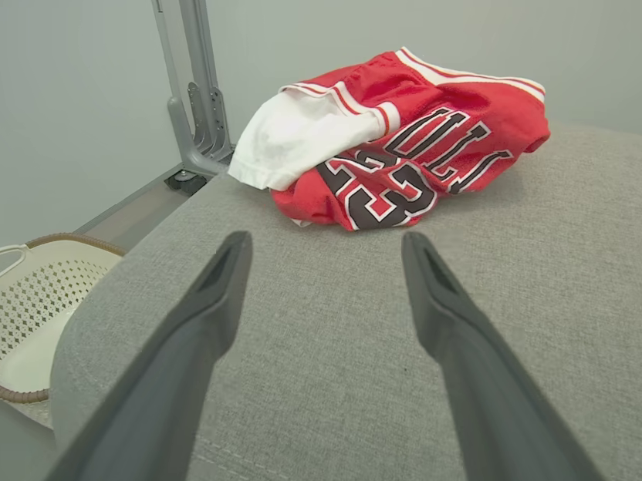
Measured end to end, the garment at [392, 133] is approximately 237 mm.
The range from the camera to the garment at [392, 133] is 281 mm.
